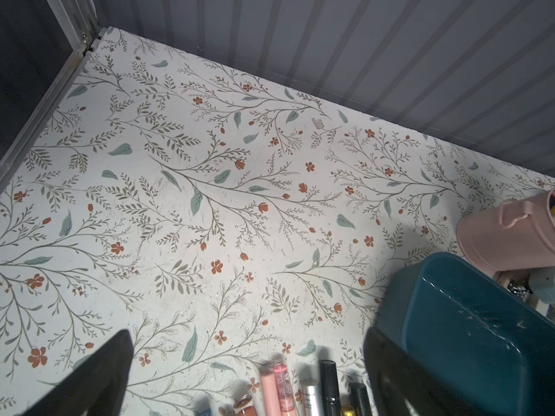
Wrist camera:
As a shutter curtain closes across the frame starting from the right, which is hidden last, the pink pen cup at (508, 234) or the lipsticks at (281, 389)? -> the lipsticks
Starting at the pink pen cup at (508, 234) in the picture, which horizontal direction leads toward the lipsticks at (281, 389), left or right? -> left
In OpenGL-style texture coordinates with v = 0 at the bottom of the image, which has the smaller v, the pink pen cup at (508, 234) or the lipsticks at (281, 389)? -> the lipsticks
